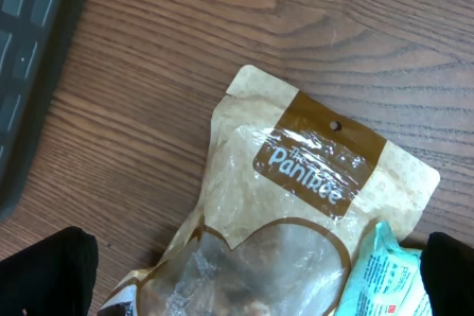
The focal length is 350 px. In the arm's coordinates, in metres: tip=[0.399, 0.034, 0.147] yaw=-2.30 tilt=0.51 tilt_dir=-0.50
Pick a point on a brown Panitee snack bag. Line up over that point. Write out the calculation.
Brown Panitee snack bag: pixel (310, 178)
Going straight down, the gripper lands at: (279, 186)
Gap right in the image ≈ 0.019 m
Gap up in the image ≈ 0.005 m
Image right, in the arm's axes = (cos(yaw), sin(yaw)) = (cos(-2.30), sin(-2.30)) = (-0.666, -0.746)
Image up, in the arm's axes = (-sin(yaw), cos(yaw)) = (0.746, -0.666)
Move = gap right × image right + gap up × image up = 0.019 × (-0.666, -0.746) + 0.005 × (0.746, -0.666) = (-0.009, -0.018) m
Target = tip + move = (0.399, 0.034) + (-0.009, -0.018) = (0.390, 0.016) m
Length of the move = √((-0.009)² + (-0.018)²) = 0.02012 m
Lined up before moving (within 0.02 m)? 0.02012 ≥ 0.02, so no
